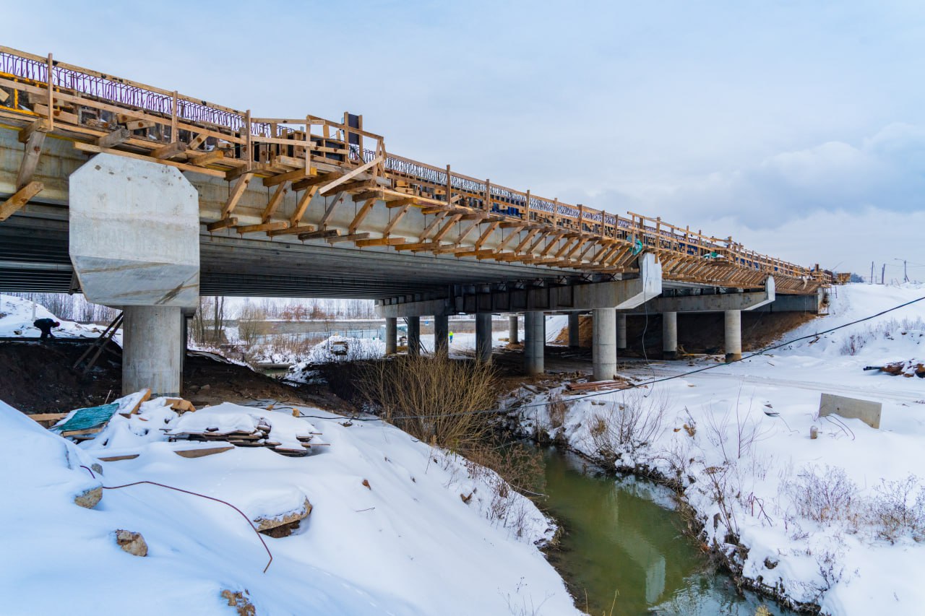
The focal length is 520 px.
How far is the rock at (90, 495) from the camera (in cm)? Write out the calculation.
Edge pixels: (73, 501), (103, 489)
True size ≈ 24.9 cm
Size in pixels = √((103 − 73)² + (501 − 489)²) = 32 px
Distance from the camera = focal length × true size / size in pixels = 520 × 24.9 / 32 = 404.6 cm
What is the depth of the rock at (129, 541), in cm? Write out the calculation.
Edge pixels: (115, 539), (147, 546)
True size ≈ 23.5 cm
Size in pixels = √((147 − 115)² + (546 − 539)²) = 33 px
Distance from the camera = focal length × true size / size in pixels = 520 × 23.5 / 33 = 370.3 cm
